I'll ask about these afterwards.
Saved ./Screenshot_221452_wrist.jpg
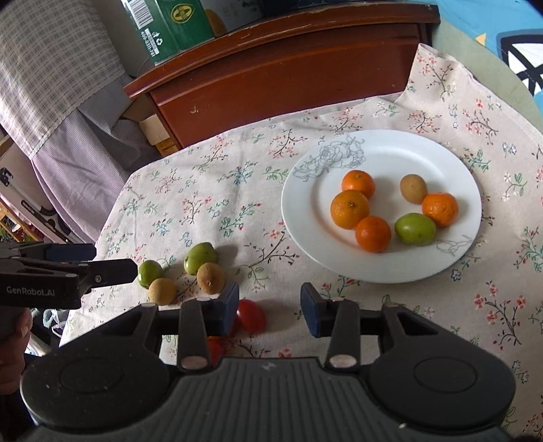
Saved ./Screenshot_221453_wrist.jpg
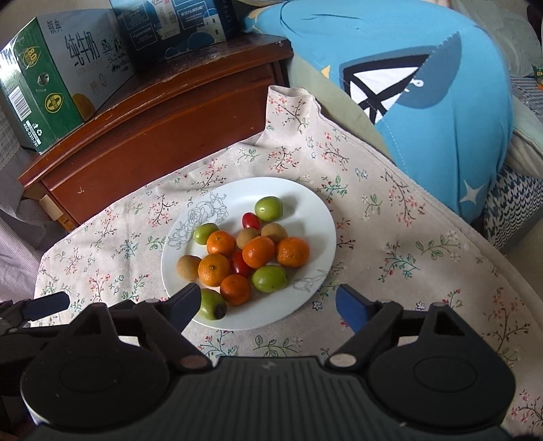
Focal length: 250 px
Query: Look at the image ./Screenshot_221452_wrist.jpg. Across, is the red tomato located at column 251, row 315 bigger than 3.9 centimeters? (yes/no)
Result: No.
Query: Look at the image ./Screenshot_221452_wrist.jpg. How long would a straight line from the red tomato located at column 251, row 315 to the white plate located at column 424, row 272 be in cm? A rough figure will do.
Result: 14 centimeters or so.
